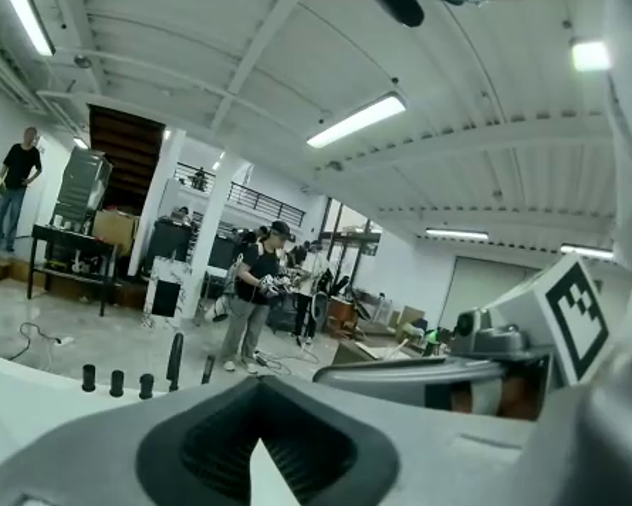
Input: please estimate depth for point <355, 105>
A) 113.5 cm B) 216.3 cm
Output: B)
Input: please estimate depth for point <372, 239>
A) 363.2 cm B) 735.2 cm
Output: B)
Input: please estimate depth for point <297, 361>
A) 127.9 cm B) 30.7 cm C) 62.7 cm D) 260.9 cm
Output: D)
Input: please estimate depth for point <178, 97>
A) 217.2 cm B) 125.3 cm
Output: A)
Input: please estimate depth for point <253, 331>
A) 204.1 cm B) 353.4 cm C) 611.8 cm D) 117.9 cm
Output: A)
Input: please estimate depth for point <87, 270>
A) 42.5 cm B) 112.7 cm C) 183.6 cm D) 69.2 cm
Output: C)
